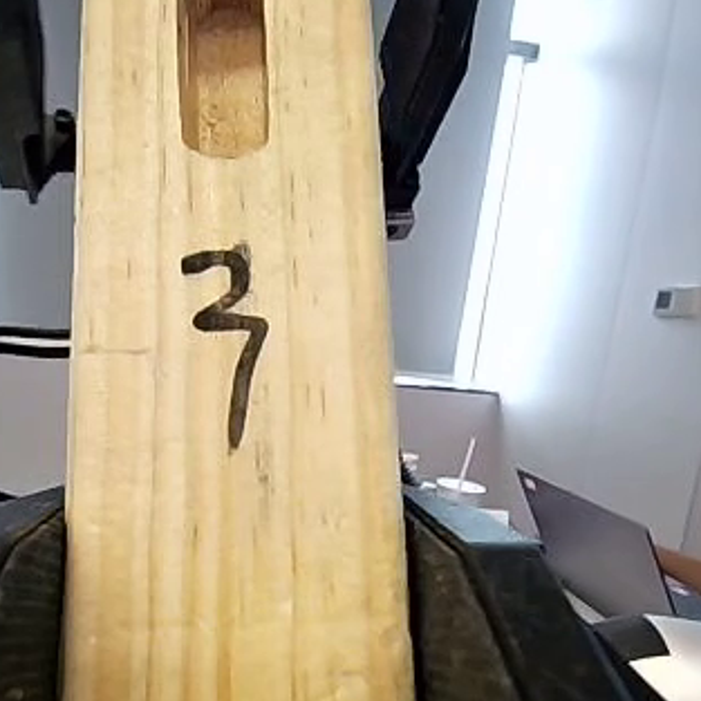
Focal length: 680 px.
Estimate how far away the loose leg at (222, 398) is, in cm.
8.4
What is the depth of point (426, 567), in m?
0.079
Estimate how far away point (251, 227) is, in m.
0.086
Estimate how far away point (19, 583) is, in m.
0.071
